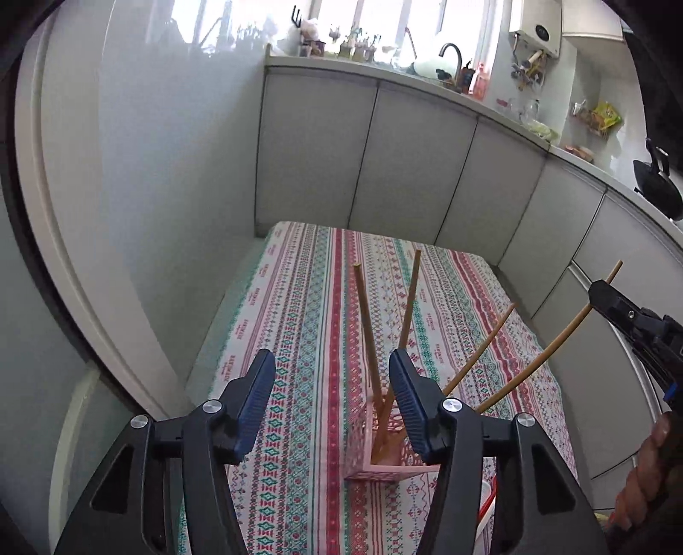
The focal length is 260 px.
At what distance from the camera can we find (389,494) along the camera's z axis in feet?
0.74

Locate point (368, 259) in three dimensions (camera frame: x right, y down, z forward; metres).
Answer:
(0.075, -0.063, 0.568)

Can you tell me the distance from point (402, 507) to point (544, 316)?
100.4 cm

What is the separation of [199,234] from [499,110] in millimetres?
1692

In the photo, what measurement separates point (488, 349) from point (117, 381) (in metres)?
0.55

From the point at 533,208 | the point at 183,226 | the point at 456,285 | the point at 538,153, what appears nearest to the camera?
the point at 183,226

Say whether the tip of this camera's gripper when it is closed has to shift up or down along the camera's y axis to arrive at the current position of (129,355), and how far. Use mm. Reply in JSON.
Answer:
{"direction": "down", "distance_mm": 31}

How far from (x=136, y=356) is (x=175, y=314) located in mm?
343

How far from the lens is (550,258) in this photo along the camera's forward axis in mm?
807

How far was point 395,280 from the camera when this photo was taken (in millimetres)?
530

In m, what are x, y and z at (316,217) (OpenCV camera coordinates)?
(-0.071, -0.298, 1.070)

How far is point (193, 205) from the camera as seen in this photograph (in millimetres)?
519

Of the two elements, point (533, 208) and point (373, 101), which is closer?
point (373, 101)

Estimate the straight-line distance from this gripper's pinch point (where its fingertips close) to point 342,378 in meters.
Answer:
0.22

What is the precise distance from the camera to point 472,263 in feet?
2.12

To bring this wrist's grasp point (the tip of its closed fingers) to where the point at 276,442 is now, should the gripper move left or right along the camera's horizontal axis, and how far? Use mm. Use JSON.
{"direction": "left", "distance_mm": 64}

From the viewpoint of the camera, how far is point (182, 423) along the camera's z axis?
0.222 ft

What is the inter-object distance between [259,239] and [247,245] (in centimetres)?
11.0

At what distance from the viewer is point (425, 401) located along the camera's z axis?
0.260ft

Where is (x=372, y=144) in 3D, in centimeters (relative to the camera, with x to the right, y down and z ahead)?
(14.1, -53.3, 85.9)

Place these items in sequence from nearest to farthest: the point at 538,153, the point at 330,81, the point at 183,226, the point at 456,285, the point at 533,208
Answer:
the point at 183,226 → the point at 456,285 → the point at 330,81 → the point at 538,153 → the point at 533,208

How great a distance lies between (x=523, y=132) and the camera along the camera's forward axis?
72.5 cm

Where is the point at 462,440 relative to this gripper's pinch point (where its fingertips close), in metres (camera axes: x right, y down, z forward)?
(0.036, 0.008, -0.073)

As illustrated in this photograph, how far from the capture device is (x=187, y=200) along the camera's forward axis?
0.48 m

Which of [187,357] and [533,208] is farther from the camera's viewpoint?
[533,208]

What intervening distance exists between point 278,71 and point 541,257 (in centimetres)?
126.8

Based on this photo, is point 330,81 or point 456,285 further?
point 330,81
